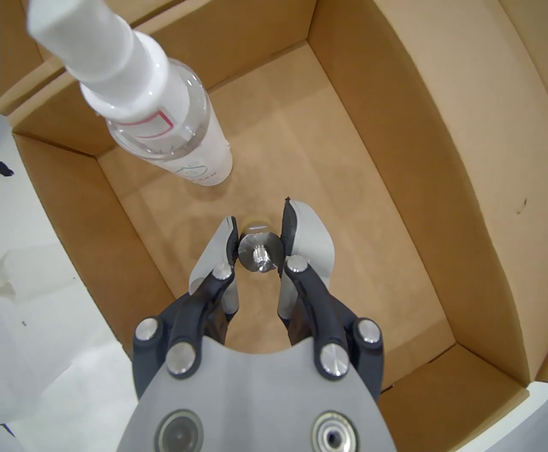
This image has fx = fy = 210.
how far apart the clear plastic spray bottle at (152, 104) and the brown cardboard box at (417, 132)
143 mm.
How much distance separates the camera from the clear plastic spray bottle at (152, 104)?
58 mm.
